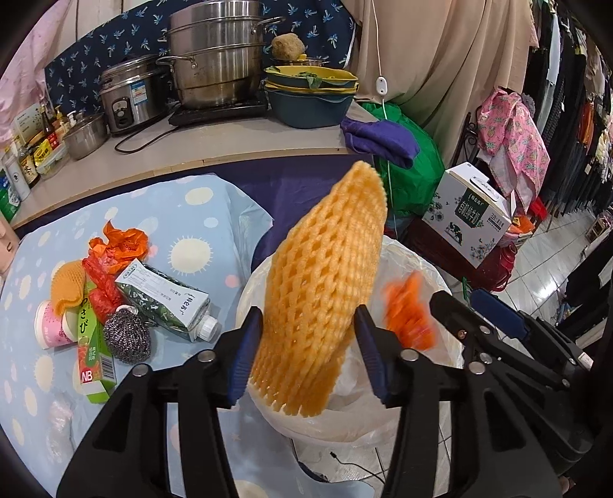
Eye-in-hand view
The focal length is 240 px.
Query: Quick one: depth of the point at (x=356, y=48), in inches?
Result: 24.8 in
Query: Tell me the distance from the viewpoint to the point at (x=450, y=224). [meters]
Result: 0.679 m
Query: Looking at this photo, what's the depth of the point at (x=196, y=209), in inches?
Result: 14.4 in
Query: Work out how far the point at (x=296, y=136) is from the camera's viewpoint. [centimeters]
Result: 49.5 cm
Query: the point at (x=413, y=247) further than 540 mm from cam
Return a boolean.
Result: true
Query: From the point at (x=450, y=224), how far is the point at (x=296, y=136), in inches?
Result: 22.2 in
